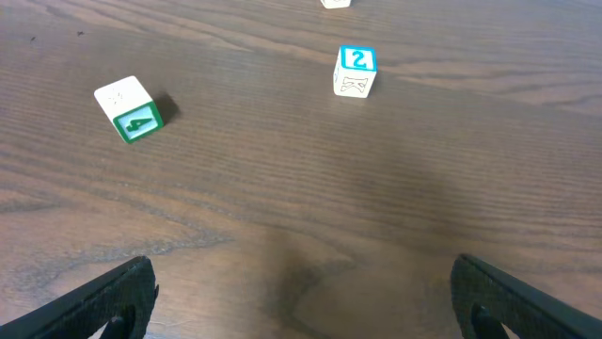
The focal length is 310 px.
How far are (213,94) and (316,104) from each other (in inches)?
3.46

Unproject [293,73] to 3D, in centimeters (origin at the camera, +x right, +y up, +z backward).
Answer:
(-0.4, 8.6, -27.9)

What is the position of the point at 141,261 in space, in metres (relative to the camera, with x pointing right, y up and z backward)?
(-0.047, -0.028, -0.091)

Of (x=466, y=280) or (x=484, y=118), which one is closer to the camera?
(x=466, y=280)

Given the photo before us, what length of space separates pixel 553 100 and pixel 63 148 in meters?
0.426

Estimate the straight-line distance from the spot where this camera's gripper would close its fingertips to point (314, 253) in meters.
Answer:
0.102

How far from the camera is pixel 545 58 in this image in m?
0.326

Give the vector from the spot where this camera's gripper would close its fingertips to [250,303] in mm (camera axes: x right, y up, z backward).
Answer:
(-27, -44, -81)

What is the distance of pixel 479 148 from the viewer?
0.252 m

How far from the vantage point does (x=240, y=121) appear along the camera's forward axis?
0.245m

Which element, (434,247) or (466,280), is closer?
(466,280)

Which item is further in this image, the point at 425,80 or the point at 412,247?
the point at 425,80

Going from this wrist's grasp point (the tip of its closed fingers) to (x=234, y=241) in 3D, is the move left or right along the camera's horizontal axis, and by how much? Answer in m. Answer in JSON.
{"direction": "left", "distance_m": 0.040}

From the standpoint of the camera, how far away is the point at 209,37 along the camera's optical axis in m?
0.296

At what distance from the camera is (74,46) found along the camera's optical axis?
10.76 inches

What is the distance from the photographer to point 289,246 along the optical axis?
196 mm

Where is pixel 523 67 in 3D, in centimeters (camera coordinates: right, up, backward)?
(23.5, 10.5, -31.5)

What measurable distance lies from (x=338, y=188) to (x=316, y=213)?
0.083 ft

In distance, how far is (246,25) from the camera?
31.0 cm

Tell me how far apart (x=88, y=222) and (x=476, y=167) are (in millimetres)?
281

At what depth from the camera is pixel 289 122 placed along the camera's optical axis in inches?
9.78

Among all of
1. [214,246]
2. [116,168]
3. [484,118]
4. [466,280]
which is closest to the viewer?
[466,280]

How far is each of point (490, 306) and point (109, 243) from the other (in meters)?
0.199

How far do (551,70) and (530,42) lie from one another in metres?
0.045

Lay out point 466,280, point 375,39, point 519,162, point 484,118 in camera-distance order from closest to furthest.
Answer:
point 466,280 < point 519,162 < point 484,118 < point 375,39

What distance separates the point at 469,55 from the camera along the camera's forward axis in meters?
0.318

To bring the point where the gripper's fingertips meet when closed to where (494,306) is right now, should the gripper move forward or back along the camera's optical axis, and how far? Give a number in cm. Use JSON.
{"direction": "back", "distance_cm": 2.3}
